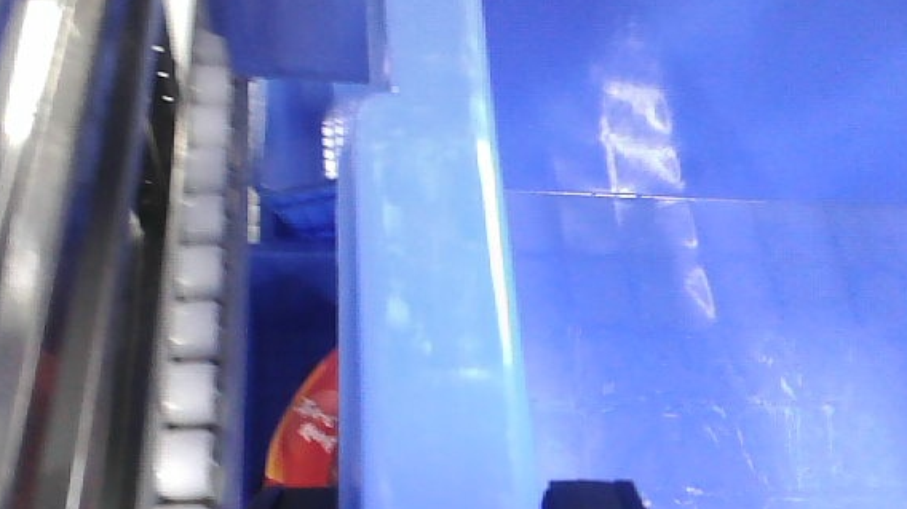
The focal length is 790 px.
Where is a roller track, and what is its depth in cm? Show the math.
Location: (189, 404)
Endpoints: (162, 316), (243, 324)
Span in pixels = √((243 − 162)² + (324 − 316)²) = 81 px
Actual span ≈ 4.3 cm
Distance = focal length × actual span / span in pixels = 790 × 4.3 / 81 = 41.9 cm
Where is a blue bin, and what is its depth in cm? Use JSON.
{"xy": [708, 436], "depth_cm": 29.4}
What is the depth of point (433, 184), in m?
0.10
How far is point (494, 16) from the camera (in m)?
0.25
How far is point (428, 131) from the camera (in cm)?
10.8
